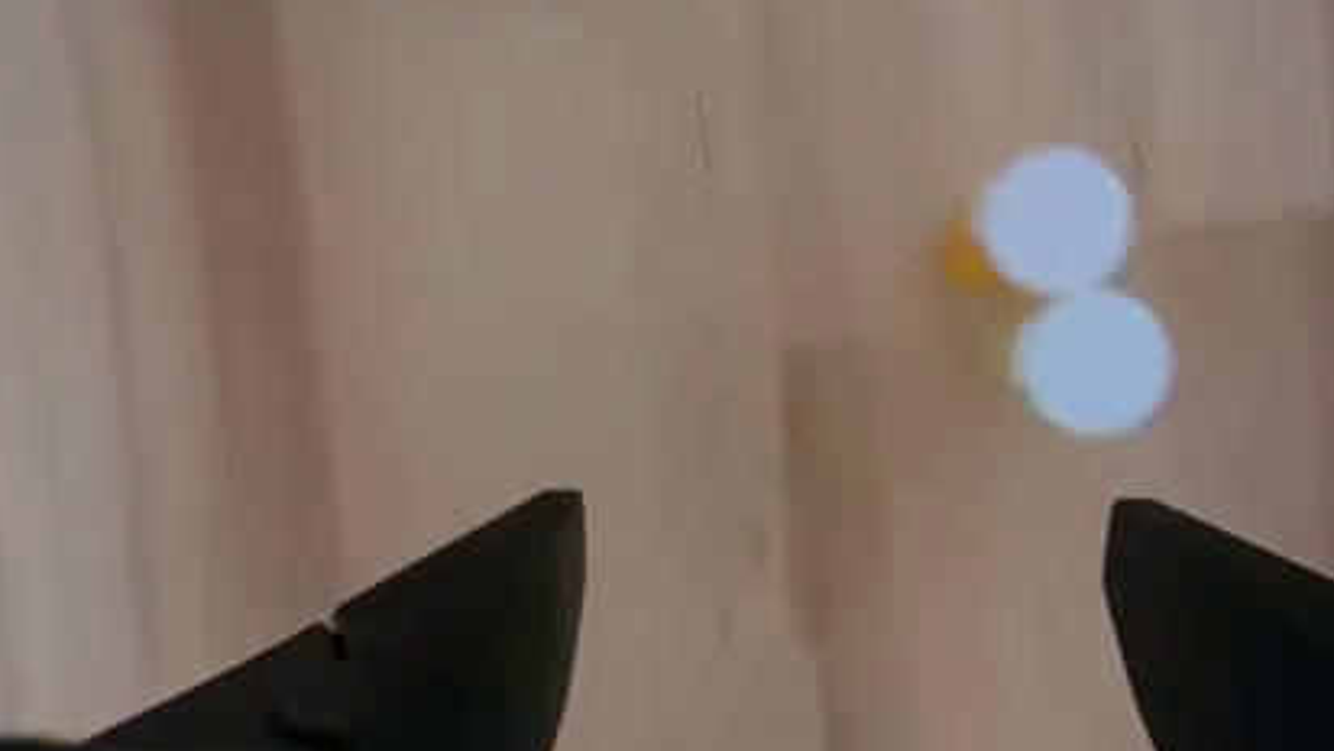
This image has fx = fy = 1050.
What gripper opening do I need for the white cap at (1092,344)?
1: 2.8 centimetres 2: 1.4 centimetres
-> 1
From the camera, how far is the white cap at (1092,344)?
1: 38.1 centimetres 2: 18.5 centimetres
-> 2
